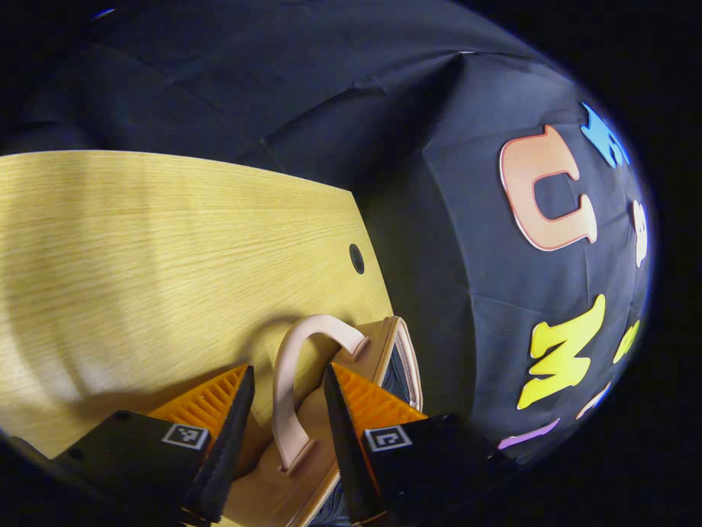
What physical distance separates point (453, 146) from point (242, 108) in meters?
0.404

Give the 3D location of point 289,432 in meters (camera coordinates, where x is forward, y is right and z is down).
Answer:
(0.104, -0.028, 0.111)

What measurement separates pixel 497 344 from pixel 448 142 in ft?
1.541

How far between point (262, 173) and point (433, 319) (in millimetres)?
433

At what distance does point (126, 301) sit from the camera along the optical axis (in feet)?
0.221

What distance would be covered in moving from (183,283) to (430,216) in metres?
0.421

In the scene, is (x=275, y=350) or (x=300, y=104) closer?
(x=275, y=350)

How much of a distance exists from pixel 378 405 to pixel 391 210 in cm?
41.0

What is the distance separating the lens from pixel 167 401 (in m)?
0.069

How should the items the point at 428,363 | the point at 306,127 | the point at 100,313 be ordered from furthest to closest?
the point at 428,363, the point at 306,127, the point at 100,313

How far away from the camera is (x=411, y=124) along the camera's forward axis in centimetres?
39.3

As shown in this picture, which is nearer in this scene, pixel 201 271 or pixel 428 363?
pixel 201 271

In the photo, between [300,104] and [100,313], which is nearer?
[100,313]

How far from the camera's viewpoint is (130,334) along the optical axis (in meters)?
0.065

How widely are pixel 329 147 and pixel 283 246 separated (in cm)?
35.2

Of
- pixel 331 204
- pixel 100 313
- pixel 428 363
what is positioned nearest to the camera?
pixel 100 313

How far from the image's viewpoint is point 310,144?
17.23 inches

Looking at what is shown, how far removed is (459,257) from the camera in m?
0.431

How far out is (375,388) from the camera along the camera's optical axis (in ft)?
0.352

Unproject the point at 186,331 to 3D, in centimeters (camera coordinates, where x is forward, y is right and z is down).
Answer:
(9.3, -7.8, 3.8)

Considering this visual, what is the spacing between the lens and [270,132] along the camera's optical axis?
15.73 inches

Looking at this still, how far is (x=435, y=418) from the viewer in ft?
0.227

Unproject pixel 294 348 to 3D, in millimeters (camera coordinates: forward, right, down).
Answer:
(127, -30, 55)
